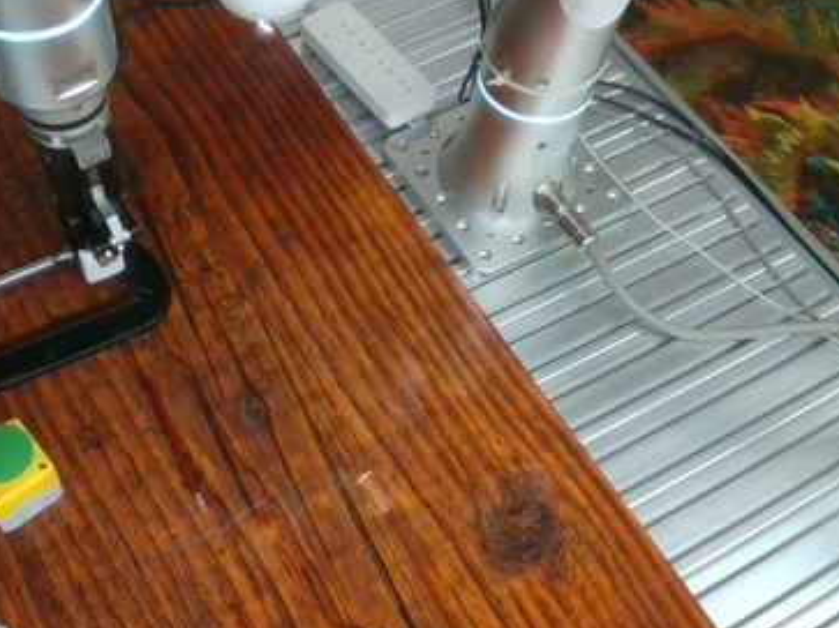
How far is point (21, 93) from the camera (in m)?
0.759
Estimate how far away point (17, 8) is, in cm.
68.7
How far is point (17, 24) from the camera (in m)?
0.699
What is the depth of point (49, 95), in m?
0.759
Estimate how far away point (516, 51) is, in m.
1.049
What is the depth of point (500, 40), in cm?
106.1
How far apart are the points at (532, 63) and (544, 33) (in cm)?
3.9
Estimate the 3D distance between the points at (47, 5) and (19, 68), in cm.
6.0
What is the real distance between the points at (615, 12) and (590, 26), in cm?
3.0
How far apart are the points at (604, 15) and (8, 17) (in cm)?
57.6
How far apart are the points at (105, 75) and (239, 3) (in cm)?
15.4
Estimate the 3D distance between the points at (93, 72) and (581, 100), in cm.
56.4
